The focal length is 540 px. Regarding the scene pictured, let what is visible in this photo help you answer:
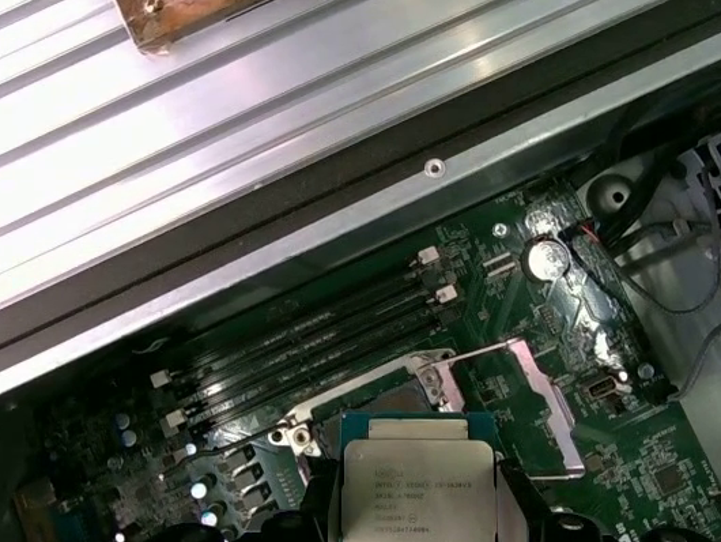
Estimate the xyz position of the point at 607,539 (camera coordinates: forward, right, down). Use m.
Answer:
(0.106, 0.049, 0.054)

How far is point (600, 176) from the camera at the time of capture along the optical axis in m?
0.290

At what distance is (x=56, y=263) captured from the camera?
315mm

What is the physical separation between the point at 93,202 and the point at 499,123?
0.266 m

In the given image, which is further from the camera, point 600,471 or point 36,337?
point 600,471

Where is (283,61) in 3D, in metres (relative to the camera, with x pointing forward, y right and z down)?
(0.311, -0.044, -0.121)

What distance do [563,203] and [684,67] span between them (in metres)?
0.152

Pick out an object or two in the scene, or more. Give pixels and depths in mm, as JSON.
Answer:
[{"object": "cpu", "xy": [416, 500], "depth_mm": 150}]

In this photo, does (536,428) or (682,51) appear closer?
(682,51)

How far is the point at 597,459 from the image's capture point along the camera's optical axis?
26.0 centimetres

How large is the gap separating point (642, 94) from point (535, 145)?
28 mm

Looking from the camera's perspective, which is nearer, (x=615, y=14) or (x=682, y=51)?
(x=682, y=51)

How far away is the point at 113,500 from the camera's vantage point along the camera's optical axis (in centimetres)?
27.7

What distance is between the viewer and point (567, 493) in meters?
0.262

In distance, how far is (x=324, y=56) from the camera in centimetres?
30.9

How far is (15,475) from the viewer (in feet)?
0.756

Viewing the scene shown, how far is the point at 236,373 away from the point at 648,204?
0.775 feet

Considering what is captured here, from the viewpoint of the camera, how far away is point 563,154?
9.87 inches
